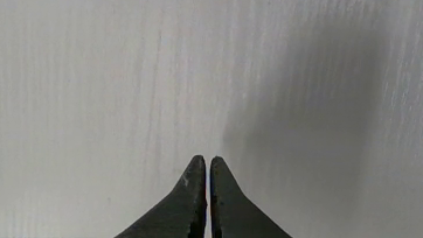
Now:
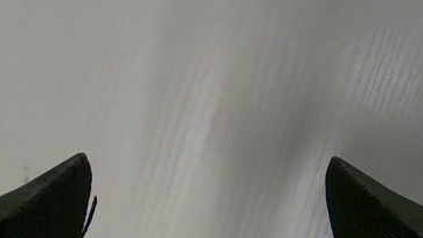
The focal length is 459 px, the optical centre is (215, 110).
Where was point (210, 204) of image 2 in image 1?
[157, 168]
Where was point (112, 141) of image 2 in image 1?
[30, 116]
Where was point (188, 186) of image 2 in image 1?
[127, 151]
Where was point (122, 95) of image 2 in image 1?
[26, 57]
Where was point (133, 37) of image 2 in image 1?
out of view
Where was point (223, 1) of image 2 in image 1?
out of view
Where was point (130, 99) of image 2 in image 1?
[36, 61]
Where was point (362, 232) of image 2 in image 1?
on the gripper
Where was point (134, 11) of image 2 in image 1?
out of view
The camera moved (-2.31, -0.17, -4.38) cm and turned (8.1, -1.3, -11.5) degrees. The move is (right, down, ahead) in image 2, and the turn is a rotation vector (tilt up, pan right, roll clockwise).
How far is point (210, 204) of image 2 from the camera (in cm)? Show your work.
Same point in image 1: (157, 168)
Lens distortion: small
Corrected for the turn = (157, 168) rotated by (-8.1, 1.3, 11.5) degrees = (149, 223)
Disparity in x = 149 - 210 = -61 px
Pixels from centre = 149 - 215 = -66 px
Depth = (focal length * move right - pixels from centre * move ahead) / disparity = (459 * (-2.31) - (-66) * (-4.38)) / (-61) = (-1060.29 - 289.08) / (-61) = -1349.37 / (-61) = 22.1 cm
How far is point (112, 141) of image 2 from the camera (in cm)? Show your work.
Same point in image 1: (30, 116)
Lens distortion: small
Corrected for the turn = (30, 116) rotated by (-8.1, 1.3, 11.5) degrees = (37, 145)
Disparity in x = 37 - 112 = -75 px
Pixels from centre = 37 - 215 = -178 px
Depth = (focal length * move right - pixels from centre * move ahead) / disparity = (459 * (-2.31) - (-178) * (-4.38)) / (-75) = (-1060.29 - 779.64) / (-75) = -1839.93 / (-75) = 24.5 cm
